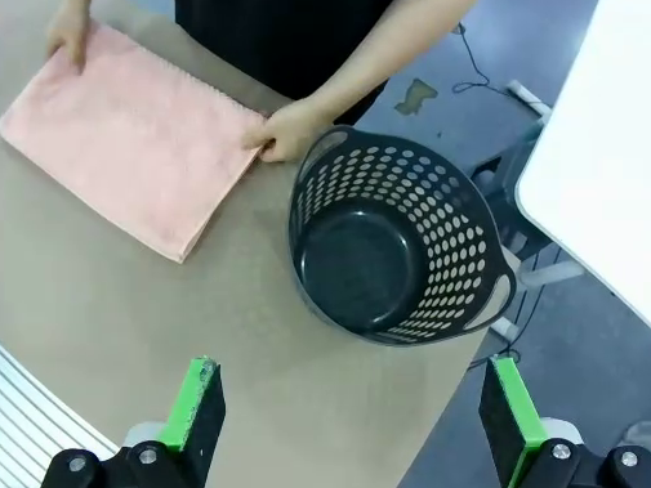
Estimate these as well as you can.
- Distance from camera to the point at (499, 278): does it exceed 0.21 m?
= yes
